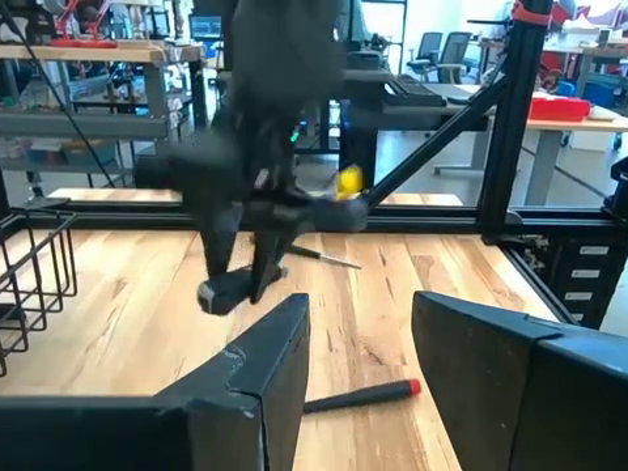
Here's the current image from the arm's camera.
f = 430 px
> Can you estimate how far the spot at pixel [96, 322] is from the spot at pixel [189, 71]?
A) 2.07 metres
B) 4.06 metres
A
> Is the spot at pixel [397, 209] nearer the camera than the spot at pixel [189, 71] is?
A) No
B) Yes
B
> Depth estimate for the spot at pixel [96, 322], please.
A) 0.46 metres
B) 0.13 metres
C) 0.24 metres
A
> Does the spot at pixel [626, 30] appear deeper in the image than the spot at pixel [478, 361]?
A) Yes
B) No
A
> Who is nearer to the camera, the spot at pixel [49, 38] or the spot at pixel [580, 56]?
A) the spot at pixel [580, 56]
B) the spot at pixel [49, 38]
B
